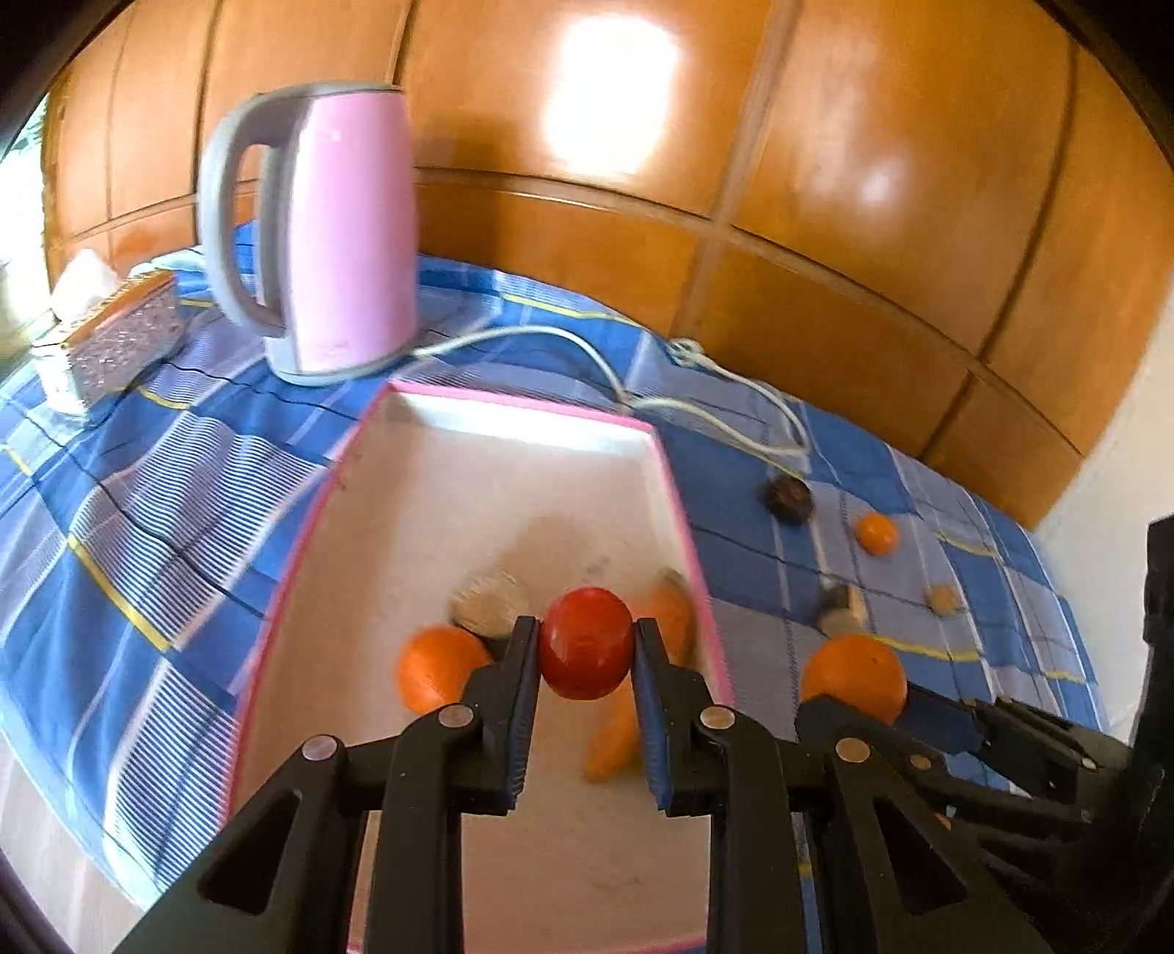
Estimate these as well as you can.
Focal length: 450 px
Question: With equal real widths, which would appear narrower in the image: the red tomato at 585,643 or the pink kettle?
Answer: the pink kettle

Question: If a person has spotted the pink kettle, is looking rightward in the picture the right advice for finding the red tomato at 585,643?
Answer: yes

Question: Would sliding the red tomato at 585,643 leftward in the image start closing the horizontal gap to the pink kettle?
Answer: yes

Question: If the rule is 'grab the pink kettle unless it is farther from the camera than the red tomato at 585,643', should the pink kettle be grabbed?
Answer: no

